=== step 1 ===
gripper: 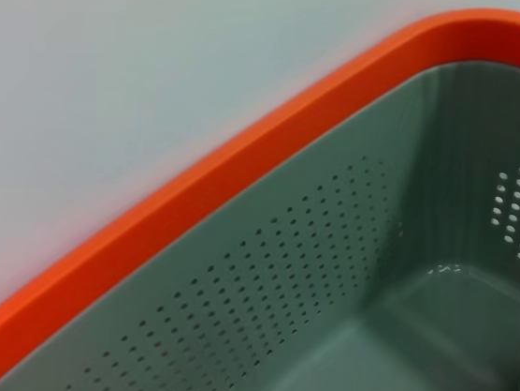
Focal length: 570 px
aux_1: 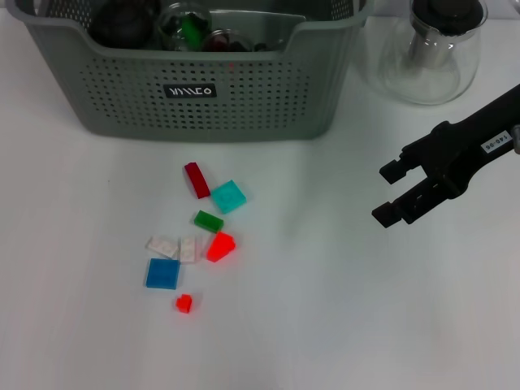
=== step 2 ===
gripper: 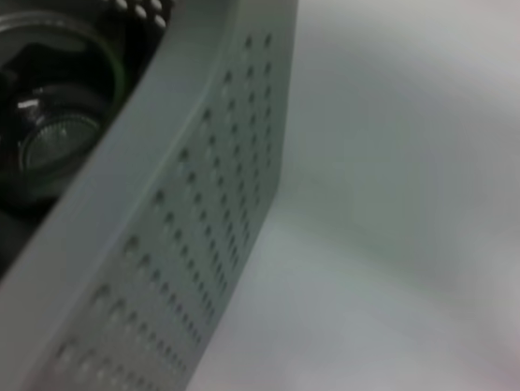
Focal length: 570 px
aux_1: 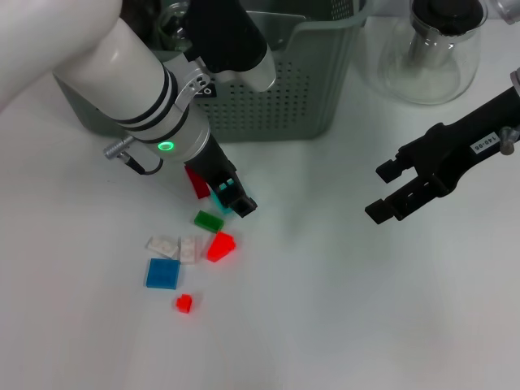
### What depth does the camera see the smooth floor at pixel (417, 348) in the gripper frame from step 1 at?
36.1 cm

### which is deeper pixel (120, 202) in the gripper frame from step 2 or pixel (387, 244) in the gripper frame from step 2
pixel (387, 244) in the gripper frame from step 2

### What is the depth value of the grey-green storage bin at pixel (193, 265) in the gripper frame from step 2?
15.0 cm

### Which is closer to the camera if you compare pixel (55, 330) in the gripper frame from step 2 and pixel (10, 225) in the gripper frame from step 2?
pixel (55, 330) in the gripper frame from step 2

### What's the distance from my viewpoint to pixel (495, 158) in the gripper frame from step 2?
25.4 cm

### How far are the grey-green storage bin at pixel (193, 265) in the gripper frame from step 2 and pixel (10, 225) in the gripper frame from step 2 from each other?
12.2 cm

